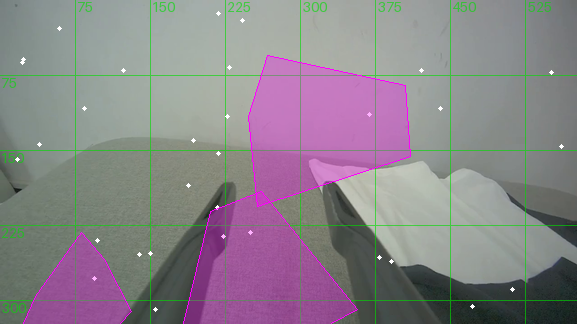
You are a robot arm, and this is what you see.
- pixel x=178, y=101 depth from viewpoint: 54.6 cm.
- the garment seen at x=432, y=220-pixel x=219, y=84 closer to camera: The garment seen at x=432, y=220.
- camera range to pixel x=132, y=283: 18.6 cm.
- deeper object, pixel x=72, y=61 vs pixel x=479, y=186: Pixel x=72, y=61.
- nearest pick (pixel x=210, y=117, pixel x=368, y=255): Pixel x=368, y=255.
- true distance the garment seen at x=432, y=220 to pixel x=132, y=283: 34.3 cm.
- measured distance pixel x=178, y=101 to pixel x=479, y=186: 65.2 cm.
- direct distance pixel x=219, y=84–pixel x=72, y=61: 35.2 cm.
